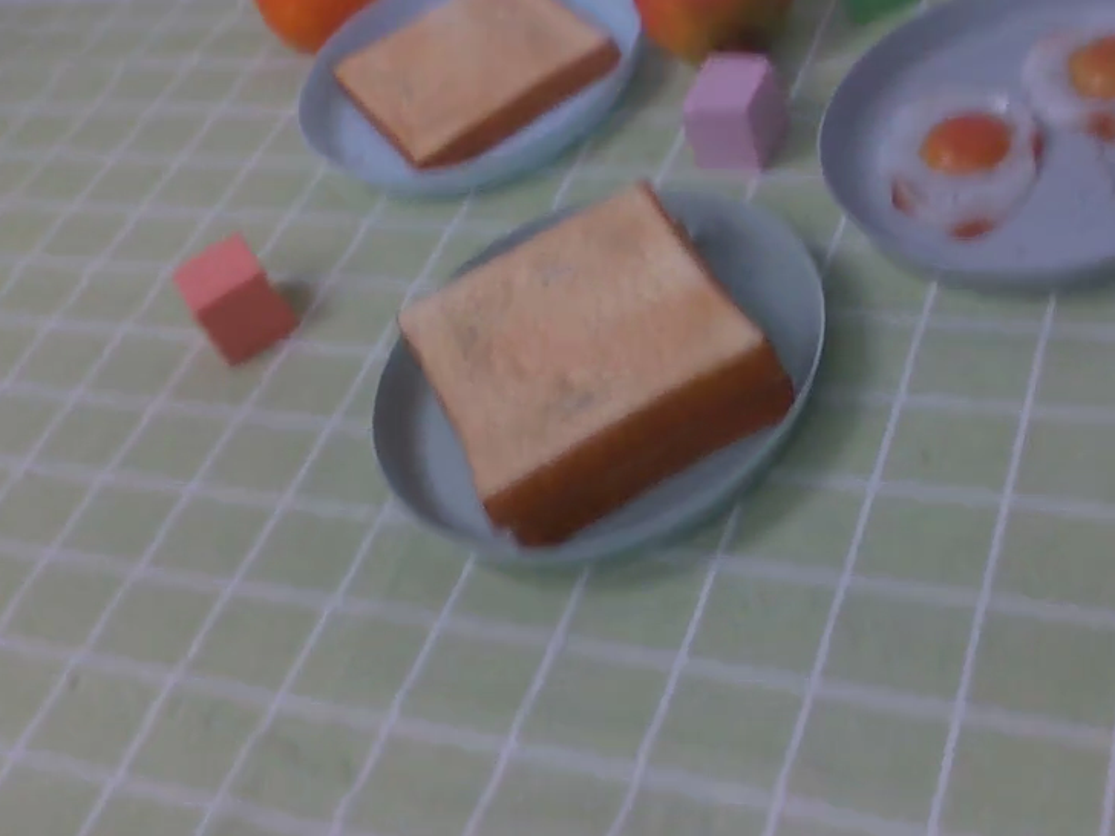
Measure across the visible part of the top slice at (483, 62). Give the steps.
True span ≈ 11.7 cm
Opposite edges: (377, 128), (572, 9)
Span in pixels = √((572 - 377)² + (128 - 9)²) = 228 px
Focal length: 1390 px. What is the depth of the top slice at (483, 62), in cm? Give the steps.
Depth = focal length · true span / span in pixels = 1390 · 11.7 / 228 = 71.3 cm
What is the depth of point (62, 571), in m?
0.585
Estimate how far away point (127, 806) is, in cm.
49.6
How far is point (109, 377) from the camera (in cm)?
66.2
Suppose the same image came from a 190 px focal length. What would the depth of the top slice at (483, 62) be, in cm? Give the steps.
Depth = focal length · true span / span in pixels = 190 · 11.7 / 228 = 9.8 cm
